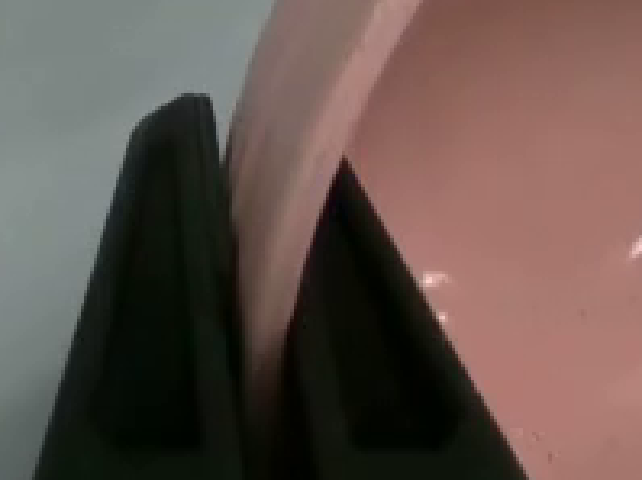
viewer distance to the spot at (614, 223) (mm)	180
d(the spot at (433, 182), the spot at (88, 114)) (mm)	157
the spot at (433, 182) camera range (mm)	160
the spot at (88, 114) compared to the spot at (582, 230), nearer	spot at (582, 230)
3D distance between the spot at (582, 230) and the spot at (572, 410) (mm)	30
camera depth of the spot at (640, 78) (mm)	172
